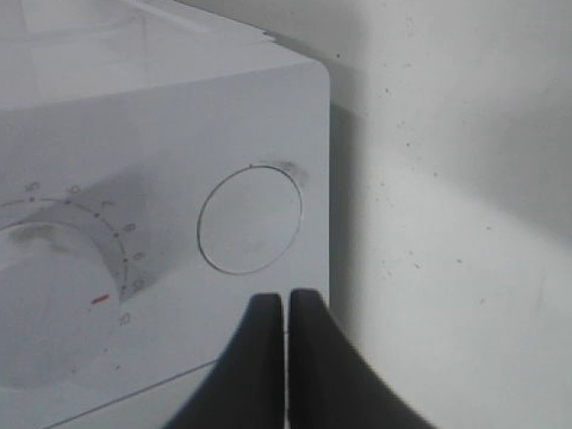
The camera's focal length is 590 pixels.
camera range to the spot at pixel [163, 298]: 0.172m
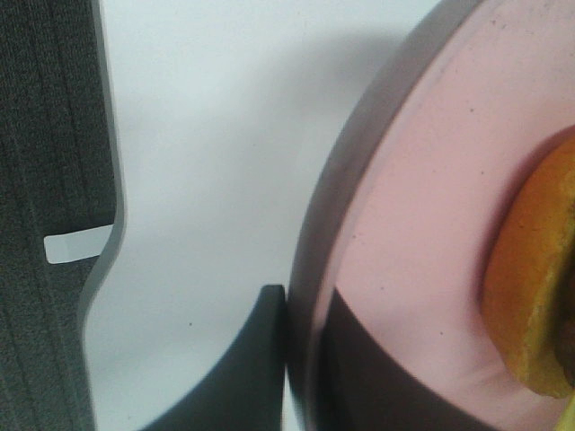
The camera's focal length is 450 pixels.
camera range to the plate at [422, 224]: 0.127m
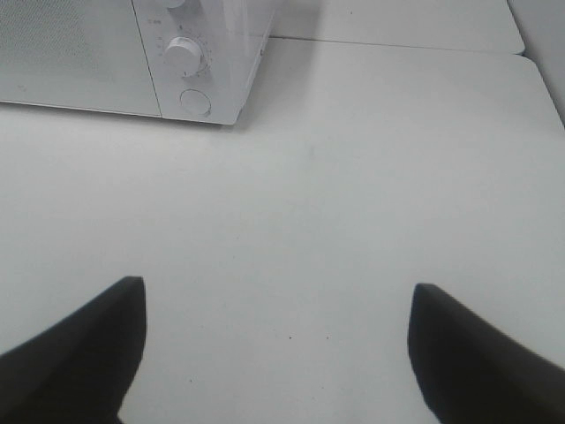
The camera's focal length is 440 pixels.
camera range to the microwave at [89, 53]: 0.486m
